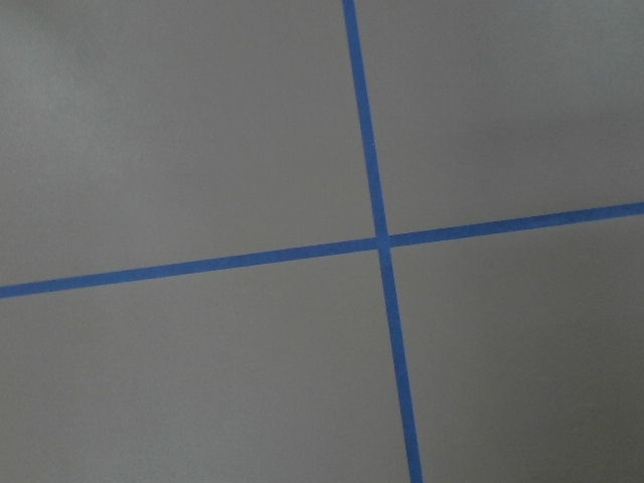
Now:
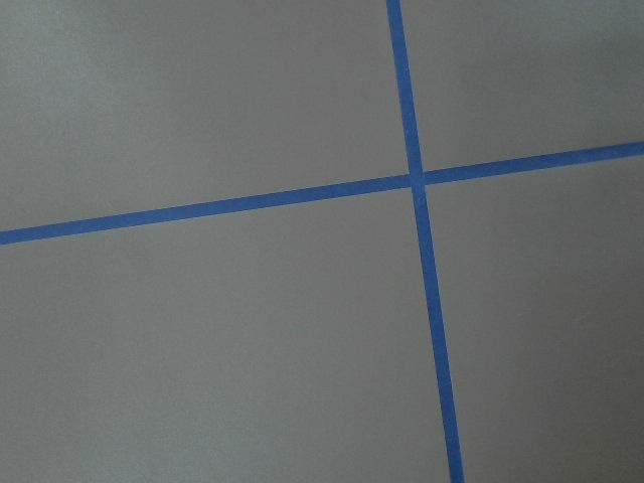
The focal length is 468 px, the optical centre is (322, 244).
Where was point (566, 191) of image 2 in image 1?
[518, 254]
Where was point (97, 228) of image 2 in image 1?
[91, 284]
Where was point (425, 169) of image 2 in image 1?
[390, 233]
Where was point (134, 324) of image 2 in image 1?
[123, 373]
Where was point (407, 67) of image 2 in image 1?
[373, 142]
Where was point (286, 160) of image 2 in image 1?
[264, 224]
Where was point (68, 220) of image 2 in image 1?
[66, 277]
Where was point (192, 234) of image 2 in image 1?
[178, 291]
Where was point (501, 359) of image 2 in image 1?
[461, 409]
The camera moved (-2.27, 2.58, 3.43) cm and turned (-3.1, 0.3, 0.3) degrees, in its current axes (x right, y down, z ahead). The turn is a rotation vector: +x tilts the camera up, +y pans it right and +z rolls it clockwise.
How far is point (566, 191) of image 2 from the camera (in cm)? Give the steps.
In image 1: (518, 254)
Lens distortion: small
Corrected for the turn = (518, 254) rotated by (3.1, -0.3, -0.3) degrees = (515, 228)
Parallax in x = 515 - 566 = -51 px
Pixels from centre = 515 - 322 = 193 px
Depth = (focal length × move right - pixels from centre × move ahead) / parallax = (468 × (-2.27) - 193 × 3.43) / (-51) = (-1062.36 - 661.99) / (-51) = -1724.35 / (-51) = 33.8 cm
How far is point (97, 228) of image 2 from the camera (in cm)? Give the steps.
In image 1: (91, 284)
Lens distortion: small
Corrected for the turn = (91, 284) rotated by (3.1, -0.3, -0.3) degrees = (89, 260)
Parallax in y = 260 - 228 = 32 px
Pixels from centre = 260 - 244 = 16 px
Depth = (focal length × move down - pixels from centre × move ahead) / parallax = (468 × 2.58 - 16 × 3.43) / 32 = (1207.44 - 54.88) / 32 = 1152.56 / 32 = 36.0 cm
